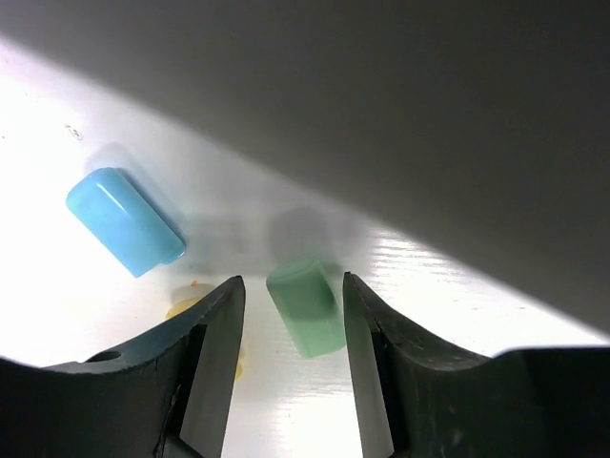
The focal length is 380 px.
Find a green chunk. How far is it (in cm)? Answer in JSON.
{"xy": [307, 307], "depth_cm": 14.7}
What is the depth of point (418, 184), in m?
0.143
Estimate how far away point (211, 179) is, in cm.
14.6
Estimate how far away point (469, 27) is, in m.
0.122
